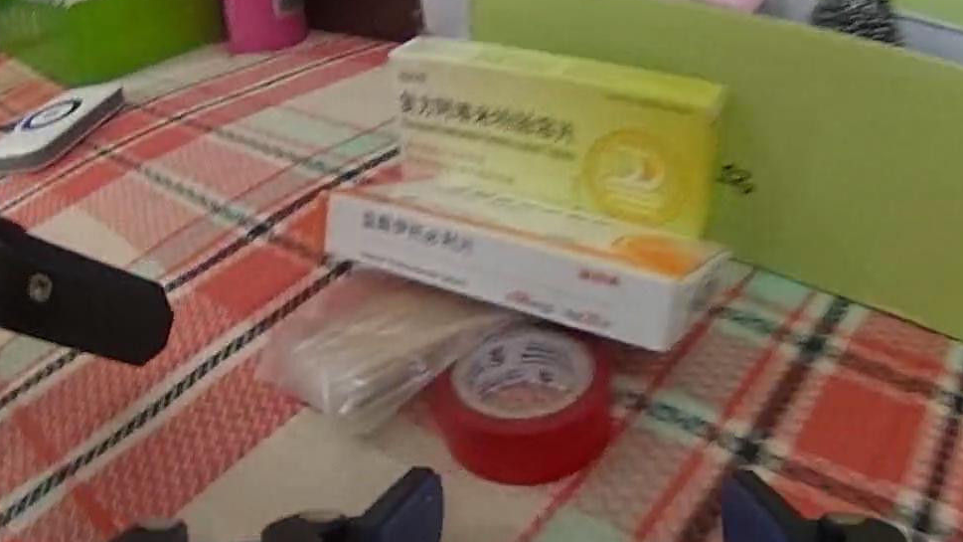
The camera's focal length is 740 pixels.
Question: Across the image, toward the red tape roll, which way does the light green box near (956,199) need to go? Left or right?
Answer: left

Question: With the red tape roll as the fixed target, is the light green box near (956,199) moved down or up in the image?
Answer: down

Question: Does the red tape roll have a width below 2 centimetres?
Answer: no

